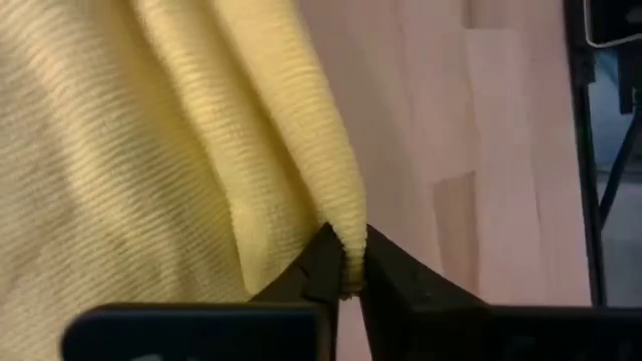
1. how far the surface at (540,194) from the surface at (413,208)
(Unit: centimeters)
Best guess: 10.4 cm.
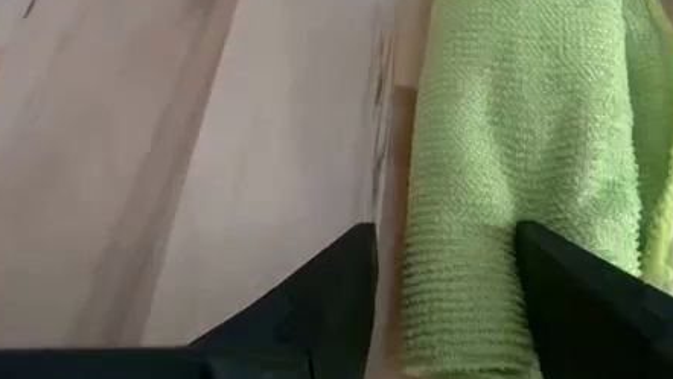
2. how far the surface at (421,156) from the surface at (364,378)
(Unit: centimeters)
Best guess: 4.7 cm.
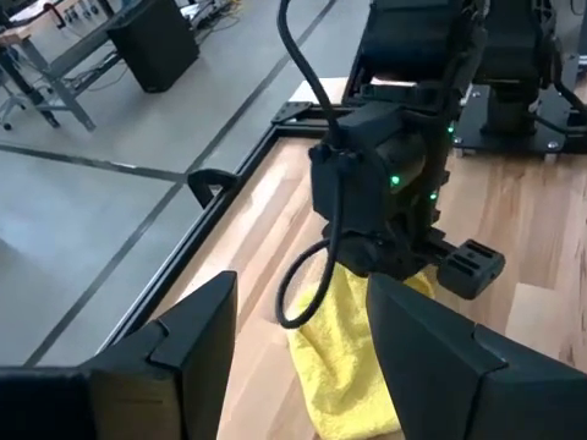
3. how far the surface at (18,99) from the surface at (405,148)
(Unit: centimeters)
Best guess: 443.9 cm.
